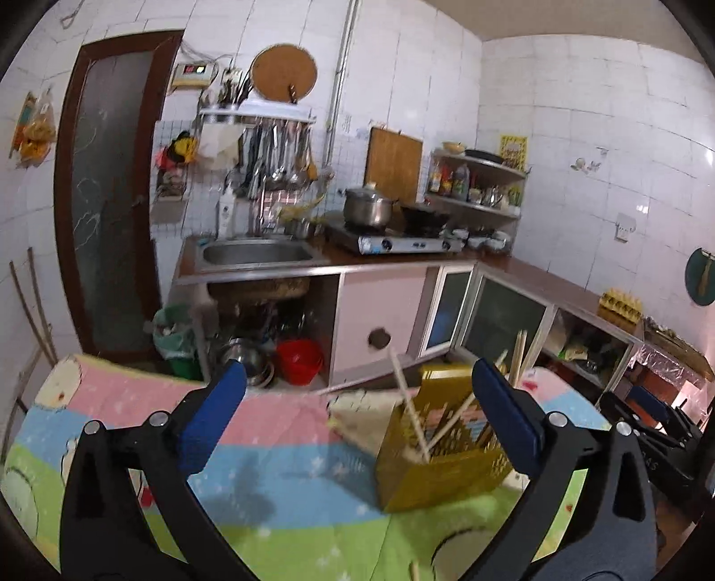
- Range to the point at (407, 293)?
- The depth is 1403 millimeters.
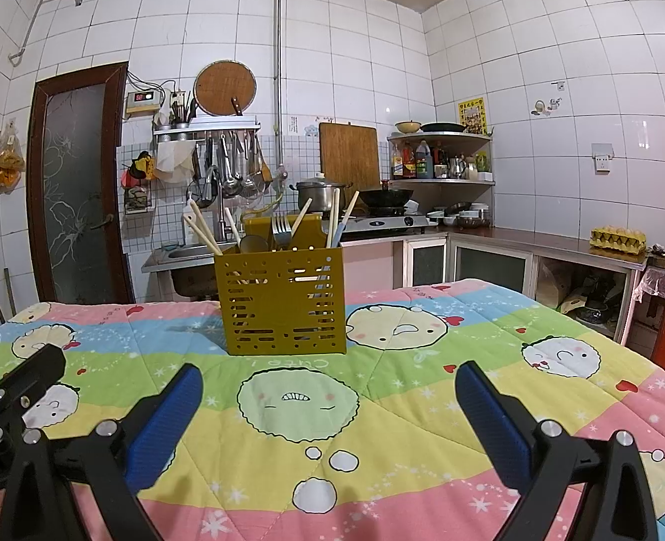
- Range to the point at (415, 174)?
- The depth is 2022 millimeters.
